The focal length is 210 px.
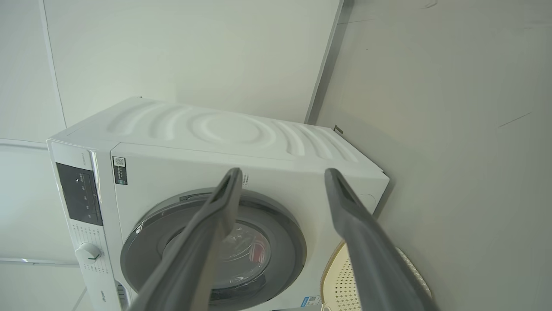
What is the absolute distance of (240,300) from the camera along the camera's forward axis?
2.027 ft

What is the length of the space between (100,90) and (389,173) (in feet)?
3.627

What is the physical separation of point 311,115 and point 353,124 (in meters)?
0.353

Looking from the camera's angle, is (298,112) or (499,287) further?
(298,112)

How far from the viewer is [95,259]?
0.492m

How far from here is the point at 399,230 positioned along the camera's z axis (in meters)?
0.543

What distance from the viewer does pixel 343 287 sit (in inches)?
25.31

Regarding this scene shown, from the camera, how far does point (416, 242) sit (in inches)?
19.35

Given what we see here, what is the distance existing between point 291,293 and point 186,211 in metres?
0.498

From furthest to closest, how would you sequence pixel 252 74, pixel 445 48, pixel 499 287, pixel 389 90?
pixel 252 74
pixel 389 90
pixel 445 48
pixel 499 287

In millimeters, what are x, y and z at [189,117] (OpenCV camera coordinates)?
(-269, -171, 652)

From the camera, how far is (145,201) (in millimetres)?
458

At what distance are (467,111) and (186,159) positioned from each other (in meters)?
0.587

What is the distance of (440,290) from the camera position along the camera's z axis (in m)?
0.419

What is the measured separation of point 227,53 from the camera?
821mm

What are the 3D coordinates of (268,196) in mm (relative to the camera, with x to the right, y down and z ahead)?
(-20, 59, 513)

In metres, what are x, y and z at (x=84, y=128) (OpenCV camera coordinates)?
(-0.408, -0.093, 0.434)

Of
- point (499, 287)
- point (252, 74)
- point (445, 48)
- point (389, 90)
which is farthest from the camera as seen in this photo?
point (252, 74)

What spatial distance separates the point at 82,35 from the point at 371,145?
109.7 centimetres

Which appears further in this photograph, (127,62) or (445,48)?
(127,62)

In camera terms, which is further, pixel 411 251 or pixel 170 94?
pixel 170 94

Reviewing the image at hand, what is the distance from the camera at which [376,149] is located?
2.185 feet

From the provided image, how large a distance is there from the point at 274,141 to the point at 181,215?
0.337 meters
